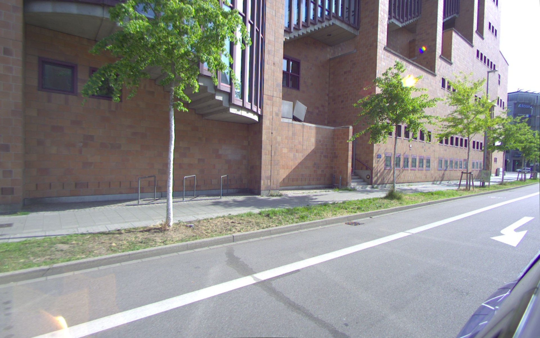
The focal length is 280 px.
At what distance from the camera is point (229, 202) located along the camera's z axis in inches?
368

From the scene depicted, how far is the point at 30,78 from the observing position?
7.67m

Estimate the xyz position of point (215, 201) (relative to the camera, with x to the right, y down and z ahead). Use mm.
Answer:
(-1761, 1166, 9574)

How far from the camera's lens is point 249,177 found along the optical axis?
478 inches

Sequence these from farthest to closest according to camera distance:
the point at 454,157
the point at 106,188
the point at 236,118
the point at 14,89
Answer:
the point at 454,157
the point at 236,118
the point at 106,188
the point at 14,89

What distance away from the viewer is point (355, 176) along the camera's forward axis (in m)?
17.0

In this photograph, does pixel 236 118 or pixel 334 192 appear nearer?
pixel 236 118

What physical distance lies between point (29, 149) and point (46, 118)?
96 centimetres

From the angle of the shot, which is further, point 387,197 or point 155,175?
point 387,197

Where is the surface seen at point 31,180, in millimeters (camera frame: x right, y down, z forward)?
(-6517, 399, 7761)

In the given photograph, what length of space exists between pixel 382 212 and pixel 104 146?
9.34 metres

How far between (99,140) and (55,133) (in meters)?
1.12

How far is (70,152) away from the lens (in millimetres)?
8280

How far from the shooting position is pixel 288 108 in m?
13.6

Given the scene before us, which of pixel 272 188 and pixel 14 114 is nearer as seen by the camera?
pixel 14 114

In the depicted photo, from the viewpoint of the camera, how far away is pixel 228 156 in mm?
11598

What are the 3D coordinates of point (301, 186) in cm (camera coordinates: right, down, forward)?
(181, 101, 1429)

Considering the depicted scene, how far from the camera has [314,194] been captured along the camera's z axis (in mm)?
12428

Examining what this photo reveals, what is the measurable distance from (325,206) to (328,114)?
11350 mm

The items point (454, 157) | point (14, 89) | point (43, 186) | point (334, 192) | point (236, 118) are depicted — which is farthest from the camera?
point (454, 157)

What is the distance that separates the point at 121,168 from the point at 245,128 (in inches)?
200

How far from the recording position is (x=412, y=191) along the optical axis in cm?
1486

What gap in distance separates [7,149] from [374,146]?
16.1 m
